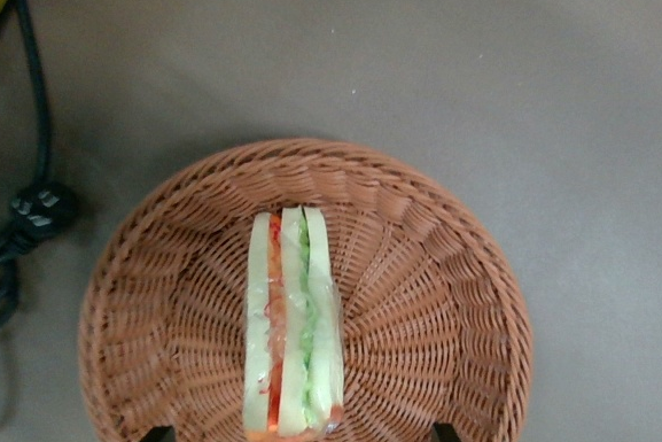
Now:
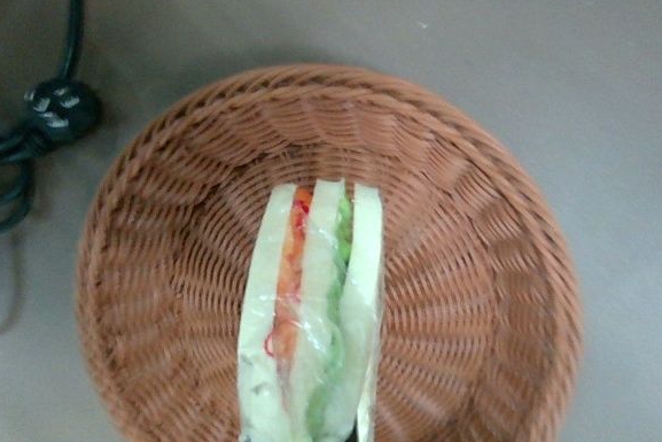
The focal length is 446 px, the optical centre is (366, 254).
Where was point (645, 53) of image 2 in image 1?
[531, 89]
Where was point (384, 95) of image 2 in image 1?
[332, 157]
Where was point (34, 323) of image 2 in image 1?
[34, 411]
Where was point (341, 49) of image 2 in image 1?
[287, 120]
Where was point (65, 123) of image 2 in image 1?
[49, 221]
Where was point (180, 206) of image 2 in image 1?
[166, 275]
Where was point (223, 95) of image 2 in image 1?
[195, 177]
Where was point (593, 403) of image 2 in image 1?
[552, 379]
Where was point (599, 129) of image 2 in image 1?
[509, 153]
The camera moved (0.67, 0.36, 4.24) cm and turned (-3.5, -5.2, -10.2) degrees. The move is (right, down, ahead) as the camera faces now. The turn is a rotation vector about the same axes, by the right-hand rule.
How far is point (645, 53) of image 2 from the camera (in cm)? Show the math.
In image 1: (531, 89)
Lens distortion: small
Corrected for the turn = (531, 89) rotated by (3.5, 5.2, 10.2) degrees = (615, 88)
Shift in y = 88 − 53 = 35 px
Pixels from centre = 88 − 254 = -166 px
Depth = (focal length × move down − pixels from centre × move ahead) / shift = (446 × 0.36 − (-166) × 4.24) / 35 = (160.56 − (-703.84)) / 35 = 864.4 / 35 = 24.7 cm
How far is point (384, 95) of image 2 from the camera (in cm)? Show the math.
In image 1: (332, 157)
Lens distortion: small
Corrected for the turn = (332, 157) rotated by (3.5, 5.2, 10.2) degrees = (393, 127)
Shift in y = 127 − 95 = 32 px
Pixels from centre = 127 − 254 = -127 px
Depth = (focal length × move down − pixels from centre × move ahead) / shift = (446 × 0.36 − (-127) × 4.24) / 32 = (160.56 − (-538.48)) / 32 = 699.04 / 32 = 21.8 cm
